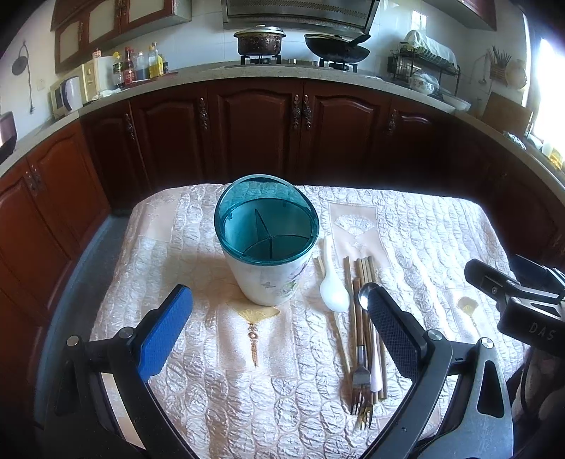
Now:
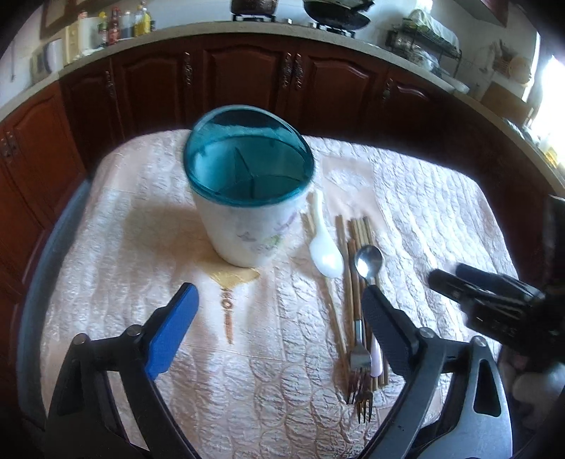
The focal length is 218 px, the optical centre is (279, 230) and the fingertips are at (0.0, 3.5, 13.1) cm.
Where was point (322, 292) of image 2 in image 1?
[331, 324]
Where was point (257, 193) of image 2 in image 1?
[274, 253]
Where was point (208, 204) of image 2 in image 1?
[236, 261]
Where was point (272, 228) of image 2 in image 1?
[287, 277]
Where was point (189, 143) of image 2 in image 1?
[218, 208]
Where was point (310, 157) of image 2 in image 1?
[315, 217]
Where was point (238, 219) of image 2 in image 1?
[261, 273]
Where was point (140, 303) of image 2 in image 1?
[180, 335]
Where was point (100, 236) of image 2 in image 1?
[141, 278]
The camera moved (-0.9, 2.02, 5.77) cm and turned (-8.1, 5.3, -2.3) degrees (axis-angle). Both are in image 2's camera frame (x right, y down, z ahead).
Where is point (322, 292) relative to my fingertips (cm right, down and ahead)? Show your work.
Same point in image 1: (331, 324)
Lens distortion: too large to triangulate
Depth by eye ≈ 23.9 cm
Right of the camera ≈ 5.0 cm
Down from the camera ≈ 7.0 cm
Offset = (right, down, depth) - fingertips = (5.0, 7.0, 23.9) - (0.0, 3.5, 13.1) = (5.0, 3.5, 10.8) cm
Is that point where the fingertips would close? no
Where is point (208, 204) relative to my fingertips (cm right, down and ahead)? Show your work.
Same point in image 1: (236, 261)
Lens distortion: too large to triangulate
Depth by eye ≈ 16.1 cm
Right of the camera ≈ -5.5 cm
Down from the camera ≈ -2.1 cm
Offset = (right, down, depth) - fingertips = (-5.5, -2.1, 16.1) - (0.0, 3.5, 13.1) = (-5.5, -5.6, 3.0) cm
Is that point where the fingertips would close? no
